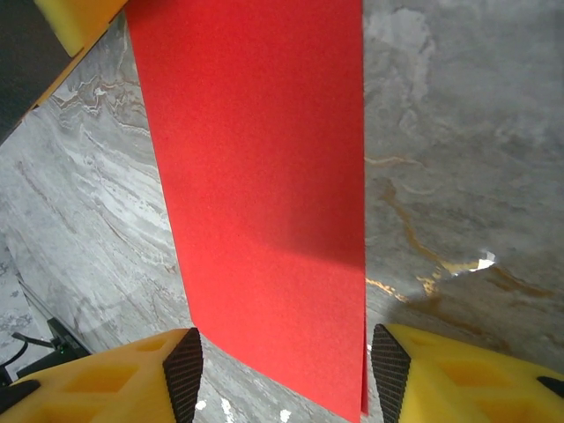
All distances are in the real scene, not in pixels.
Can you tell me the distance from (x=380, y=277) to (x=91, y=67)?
0.511ft

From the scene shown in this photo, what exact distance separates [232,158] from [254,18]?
41mm

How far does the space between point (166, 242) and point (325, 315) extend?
9.4 cm

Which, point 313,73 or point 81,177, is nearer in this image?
point 313,73

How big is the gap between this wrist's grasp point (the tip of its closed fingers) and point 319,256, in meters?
0.026

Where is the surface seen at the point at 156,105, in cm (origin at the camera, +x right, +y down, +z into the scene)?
(-4.8, -4.1, 13.1)

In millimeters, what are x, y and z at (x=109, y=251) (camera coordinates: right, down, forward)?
(-117, 27, 231)

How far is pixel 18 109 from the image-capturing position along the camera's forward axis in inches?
3.17

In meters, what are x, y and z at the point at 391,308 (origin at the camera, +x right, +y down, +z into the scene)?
(0.029, 0.026, 0.092)

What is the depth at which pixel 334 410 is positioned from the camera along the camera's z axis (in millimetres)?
118

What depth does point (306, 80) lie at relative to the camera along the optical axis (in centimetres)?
8.4

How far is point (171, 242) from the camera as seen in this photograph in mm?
165

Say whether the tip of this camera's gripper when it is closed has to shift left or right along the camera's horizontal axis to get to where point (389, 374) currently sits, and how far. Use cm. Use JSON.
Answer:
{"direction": "right", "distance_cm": 2.4}

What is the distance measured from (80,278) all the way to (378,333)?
31.2 cm

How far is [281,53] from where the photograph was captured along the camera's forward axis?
0.086 m

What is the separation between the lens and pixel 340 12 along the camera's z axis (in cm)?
7.3

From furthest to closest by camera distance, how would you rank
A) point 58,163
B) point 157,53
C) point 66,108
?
point 58,163 → point 66,108 → point 157,53

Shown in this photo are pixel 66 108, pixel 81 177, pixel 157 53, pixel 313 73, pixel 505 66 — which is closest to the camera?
pixel 505 66

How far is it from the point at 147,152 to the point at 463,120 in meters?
0.126

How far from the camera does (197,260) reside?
14.6cm

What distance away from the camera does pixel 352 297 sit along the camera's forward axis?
0.325 ft

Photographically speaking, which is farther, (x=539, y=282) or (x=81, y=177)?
(x=81, y=177)

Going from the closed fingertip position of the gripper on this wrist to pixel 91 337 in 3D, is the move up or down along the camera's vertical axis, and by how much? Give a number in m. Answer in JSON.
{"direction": "down", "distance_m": 0.105}

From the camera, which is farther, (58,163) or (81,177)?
(58,163)

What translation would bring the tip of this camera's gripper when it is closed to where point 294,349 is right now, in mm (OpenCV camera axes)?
(3, 15, 32)

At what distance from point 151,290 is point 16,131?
0.200 metres

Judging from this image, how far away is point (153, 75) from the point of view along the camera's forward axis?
125 mm
